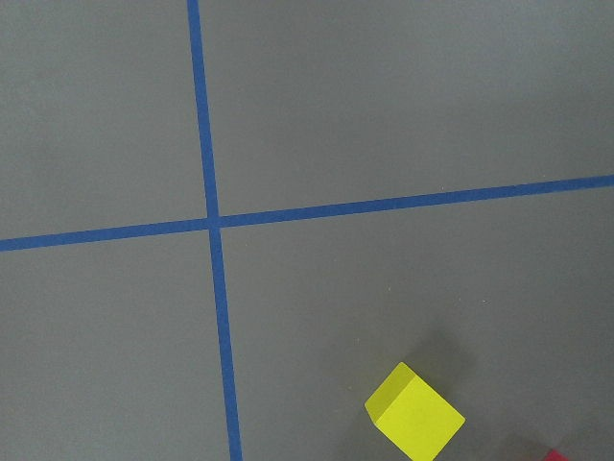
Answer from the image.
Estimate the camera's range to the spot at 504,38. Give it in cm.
I'd say 40.6 cm.
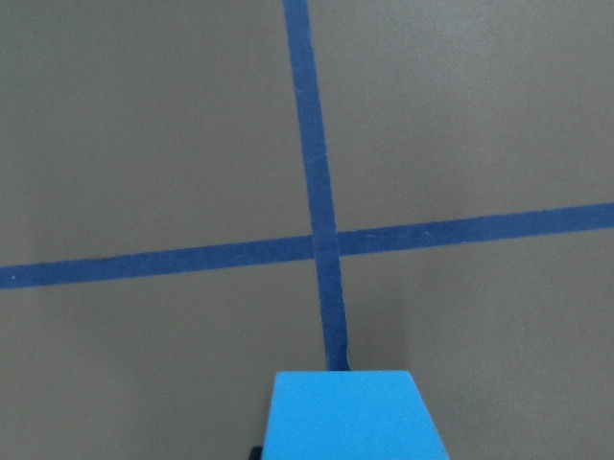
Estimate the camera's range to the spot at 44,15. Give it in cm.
I'd say 19.3 cm.
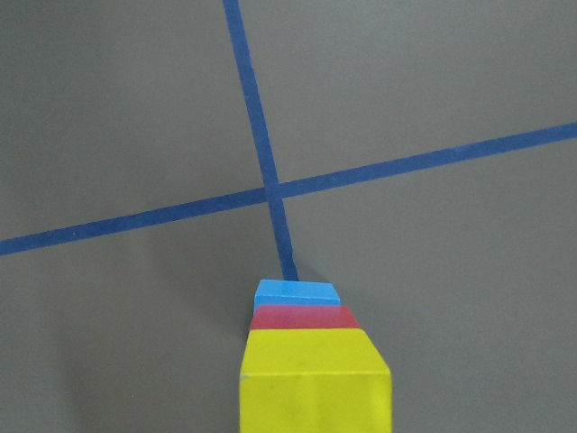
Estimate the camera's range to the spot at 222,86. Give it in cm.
I'd say 27.9 cm.
